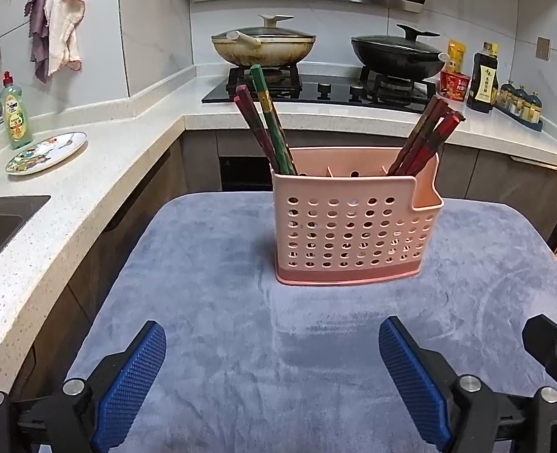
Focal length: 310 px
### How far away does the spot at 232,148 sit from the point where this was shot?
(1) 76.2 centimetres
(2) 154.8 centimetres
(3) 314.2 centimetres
1

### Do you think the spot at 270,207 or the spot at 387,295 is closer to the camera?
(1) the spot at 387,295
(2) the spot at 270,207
1

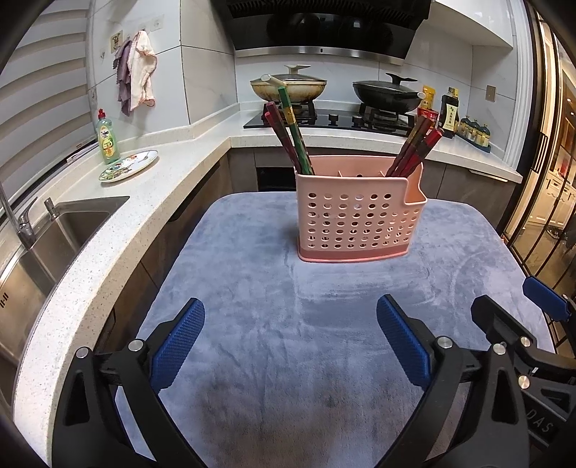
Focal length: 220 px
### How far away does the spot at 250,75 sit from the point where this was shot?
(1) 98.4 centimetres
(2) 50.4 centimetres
1

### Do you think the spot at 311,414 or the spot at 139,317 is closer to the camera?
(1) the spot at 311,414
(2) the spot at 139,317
1

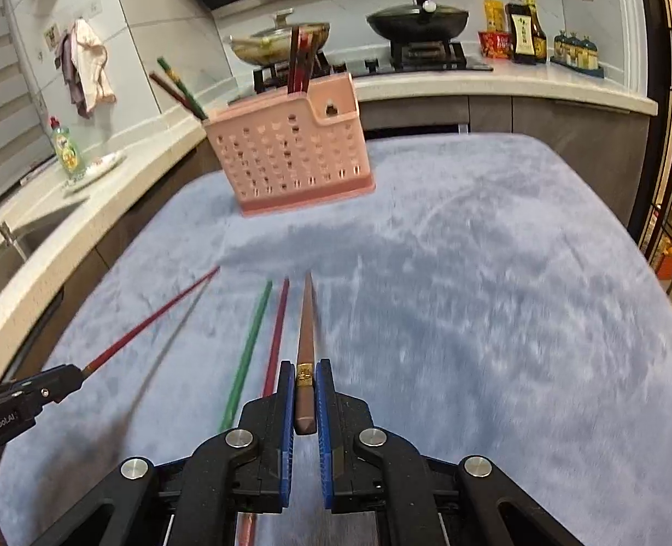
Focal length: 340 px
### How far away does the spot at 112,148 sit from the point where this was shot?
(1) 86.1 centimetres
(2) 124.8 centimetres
1

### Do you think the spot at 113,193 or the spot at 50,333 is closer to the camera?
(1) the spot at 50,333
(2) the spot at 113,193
1

